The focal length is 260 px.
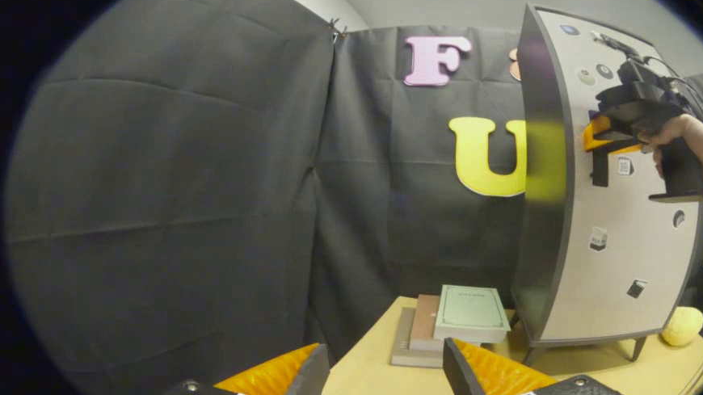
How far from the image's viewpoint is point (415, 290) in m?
0.87

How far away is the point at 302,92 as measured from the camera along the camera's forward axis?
36.91 inches

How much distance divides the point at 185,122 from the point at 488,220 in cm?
101.0

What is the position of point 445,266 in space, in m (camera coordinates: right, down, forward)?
(0.328, 0.276, 0.831)

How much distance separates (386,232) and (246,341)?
665mm

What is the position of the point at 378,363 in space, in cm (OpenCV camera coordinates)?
(5.0, 43.9, 48.3)

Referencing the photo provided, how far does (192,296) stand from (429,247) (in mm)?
789

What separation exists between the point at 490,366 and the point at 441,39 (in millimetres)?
1310

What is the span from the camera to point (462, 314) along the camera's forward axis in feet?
1.70

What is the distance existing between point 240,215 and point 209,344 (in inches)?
18.60

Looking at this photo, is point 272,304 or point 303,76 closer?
point 272,304

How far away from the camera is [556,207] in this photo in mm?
367

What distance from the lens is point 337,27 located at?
3.786 feet

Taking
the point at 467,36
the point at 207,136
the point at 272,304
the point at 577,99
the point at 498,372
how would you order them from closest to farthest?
the point at 498,372
the point at 577,99
the point at 207,136
the point at 272,304
the point at 467,36

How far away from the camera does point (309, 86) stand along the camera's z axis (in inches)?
37.88

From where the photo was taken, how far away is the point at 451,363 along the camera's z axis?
0.11 metres

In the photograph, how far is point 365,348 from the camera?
551 millimetres

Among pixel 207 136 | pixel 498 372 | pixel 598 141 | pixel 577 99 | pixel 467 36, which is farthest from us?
pixel 467 36

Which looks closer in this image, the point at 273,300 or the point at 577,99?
the point at 577,99

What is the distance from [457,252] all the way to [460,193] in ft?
0.77

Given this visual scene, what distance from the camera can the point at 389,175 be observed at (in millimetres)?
933

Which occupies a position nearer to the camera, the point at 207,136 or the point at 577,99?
the point at 577,99

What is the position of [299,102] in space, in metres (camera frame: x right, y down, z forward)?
(-0.209, -0.418, 0.925)
